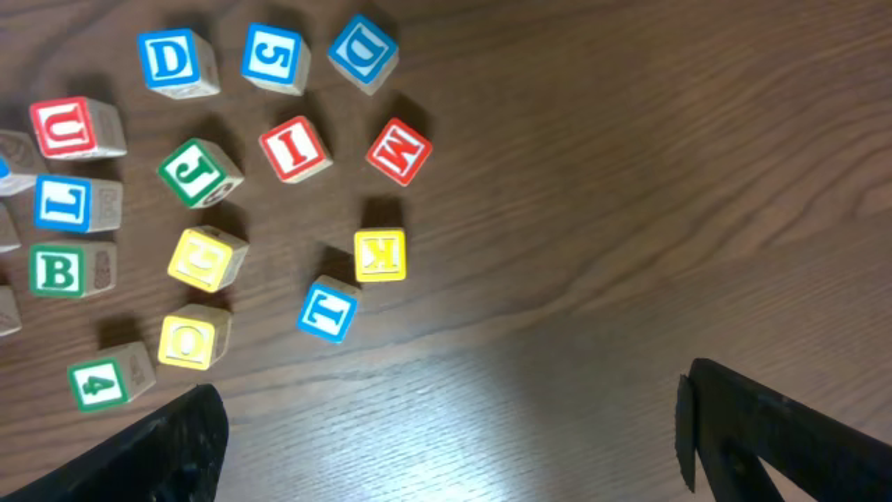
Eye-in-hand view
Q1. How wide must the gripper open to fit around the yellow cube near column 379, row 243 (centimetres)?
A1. Roughly 2.9 centimeters.

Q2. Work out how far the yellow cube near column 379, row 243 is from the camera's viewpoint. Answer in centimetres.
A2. Roughly 27.4 centimeters.

